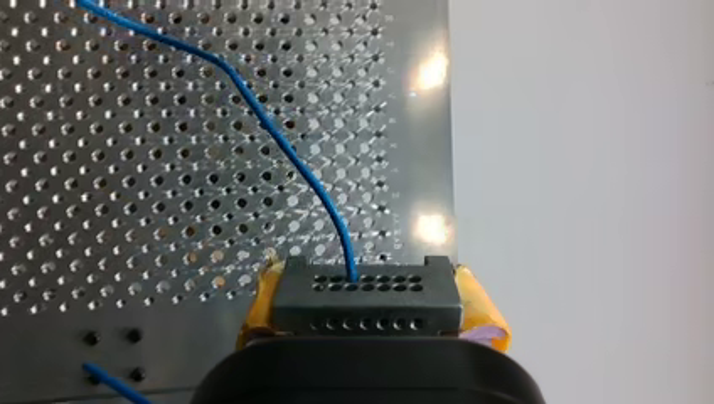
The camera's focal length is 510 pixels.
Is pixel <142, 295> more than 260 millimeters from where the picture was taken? Yes
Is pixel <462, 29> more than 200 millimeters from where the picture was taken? Yes
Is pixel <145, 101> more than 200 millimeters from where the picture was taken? Yes
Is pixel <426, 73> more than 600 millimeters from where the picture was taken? No
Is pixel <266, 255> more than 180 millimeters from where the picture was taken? Yes
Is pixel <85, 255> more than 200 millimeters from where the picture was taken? Yes
